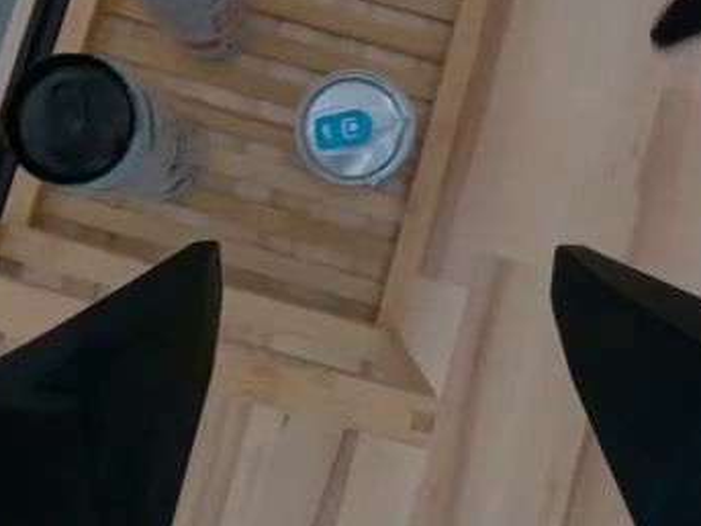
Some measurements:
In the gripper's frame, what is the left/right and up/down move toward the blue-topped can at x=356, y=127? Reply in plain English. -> The sideways and vertical offset from the gripper's axis to the blue-topped can at x=356, y=127 is 5 millimeters to the left and 27 millimeters down.
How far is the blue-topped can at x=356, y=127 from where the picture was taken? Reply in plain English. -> Relative to the camera, the blue-topped can at x=356, y=127 sits at a depth of 286 millimeters.
